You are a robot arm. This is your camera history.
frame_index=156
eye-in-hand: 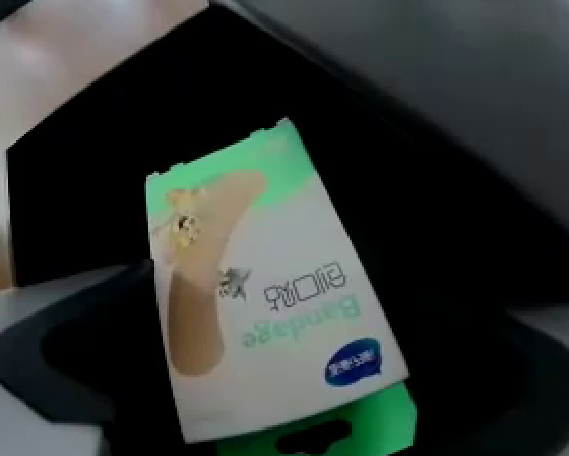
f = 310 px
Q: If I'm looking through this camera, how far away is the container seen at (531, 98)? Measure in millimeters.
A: 73
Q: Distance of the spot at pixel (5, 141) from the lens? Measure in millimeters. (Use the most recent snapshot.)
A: 215
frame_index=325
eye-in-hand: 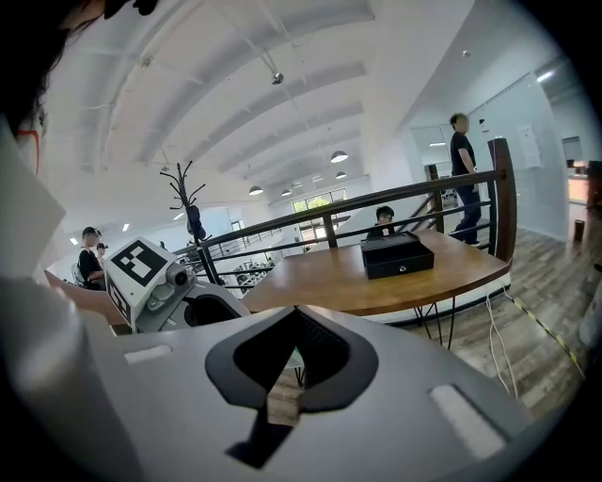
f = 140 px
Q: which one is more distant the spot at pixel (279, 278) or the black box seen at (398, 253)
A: spot at pixel (279, 278)
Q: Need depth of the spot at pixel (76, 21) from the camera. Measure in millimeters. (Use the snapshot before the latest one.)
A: 280
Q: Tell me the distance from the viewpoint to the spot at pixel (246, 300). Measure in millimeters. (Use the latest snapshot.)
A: 549
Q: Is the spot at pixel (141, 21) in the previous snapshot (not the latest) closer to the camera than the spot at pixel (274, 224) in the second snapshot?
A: Yep.
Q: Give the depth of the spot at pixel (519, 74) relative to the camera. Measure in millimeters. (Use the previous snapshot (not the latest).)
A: 76
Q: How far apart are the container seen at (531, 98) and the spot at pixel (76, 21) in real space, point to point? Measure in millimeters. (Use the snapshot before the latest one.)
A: 450
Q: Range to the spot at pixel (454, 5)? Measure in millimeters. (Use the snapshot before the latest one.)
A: 88
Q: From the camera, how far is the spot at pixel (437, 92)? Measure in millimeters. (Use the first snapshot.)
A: 81
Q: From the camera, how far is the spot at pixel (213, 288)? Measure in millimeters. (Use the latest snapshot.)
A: 181
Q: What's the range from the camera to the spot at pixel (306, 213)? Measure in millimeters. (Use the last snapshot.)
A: 1005
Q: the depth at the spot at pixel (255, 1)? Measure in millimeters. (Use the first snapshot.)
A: 101
